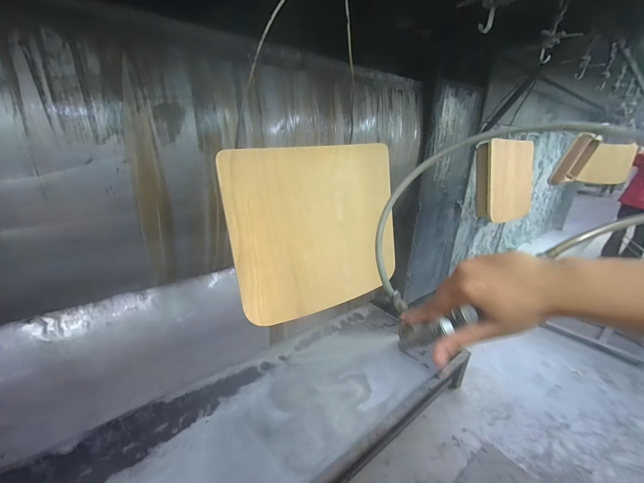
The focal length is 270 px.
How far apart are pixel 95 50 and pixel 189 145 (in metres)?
0.417

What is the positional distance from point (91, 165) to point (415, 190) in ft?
7.166

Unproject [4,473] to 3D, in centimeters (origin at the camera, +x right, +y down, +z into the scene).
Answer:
(-154.9, 112.9, 132.8)

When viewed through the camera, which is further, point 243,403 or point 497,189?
point 243,403

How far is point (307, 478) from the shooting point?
1.415m

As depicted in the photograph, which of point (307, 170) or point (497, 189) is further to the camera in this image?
point (497, 189)

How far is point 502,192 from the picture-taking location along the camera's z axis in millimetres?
1365

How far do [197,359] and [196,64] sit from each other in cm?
179.2

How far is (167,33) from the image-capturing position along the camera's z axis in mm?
1073

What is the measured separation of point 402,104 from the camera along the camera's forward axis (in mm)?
2067

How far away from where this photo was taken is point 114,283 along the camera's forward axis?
149.6cm

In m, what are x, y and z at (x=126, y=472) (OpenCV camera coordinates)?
(-1.048, 1.235, 1.460)

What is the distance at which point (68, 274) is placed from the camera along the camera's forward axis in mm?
1321

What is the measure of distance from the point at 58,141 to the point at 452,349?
4.450 feet

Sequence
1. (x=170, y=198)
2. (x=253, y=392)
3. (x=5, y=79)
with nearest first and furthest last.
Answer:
(x=5, y=79) < (x=170, y=198) < (x=253, y=392)

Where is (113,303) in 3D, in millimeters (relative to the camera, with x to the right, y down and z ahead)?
(-1181, 347, 1540)

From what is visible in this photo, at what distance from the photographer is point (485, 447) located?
1.460m

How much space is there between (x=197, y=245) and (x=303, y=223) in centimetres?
105.0

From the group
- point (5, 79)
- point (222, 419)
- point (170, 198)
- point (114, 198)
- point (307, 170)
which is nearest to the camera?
point (307, 170)

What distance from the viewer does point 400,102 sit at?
80.70 inches

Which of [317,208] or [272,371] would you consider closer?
[317,208]

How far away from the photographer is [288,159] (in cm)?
60.6

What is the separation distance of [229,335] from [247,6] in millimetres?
1976
